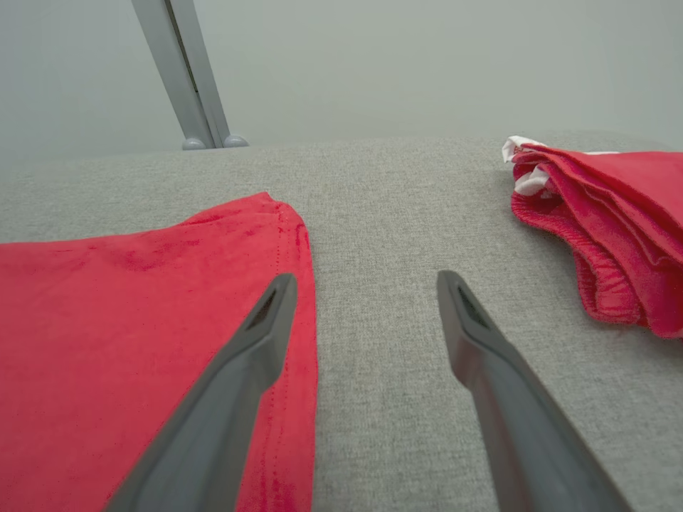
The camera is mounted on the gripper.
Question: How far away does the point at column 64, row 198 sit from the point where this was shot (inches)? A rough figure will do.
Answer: Depth: 10in.

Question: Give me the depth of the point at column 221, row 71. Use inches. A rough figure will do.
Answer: It's 20in away.

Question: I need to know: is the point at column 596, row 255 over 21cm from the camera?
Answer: No

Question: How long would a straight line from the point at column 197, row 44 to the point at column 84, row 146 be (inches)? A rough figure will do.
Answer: I'd say 11in.

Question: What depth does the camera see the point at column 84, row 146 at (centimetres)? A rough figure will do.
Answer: I'd say 59cm.

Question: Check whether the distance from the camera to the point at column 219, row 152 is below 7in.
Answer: No

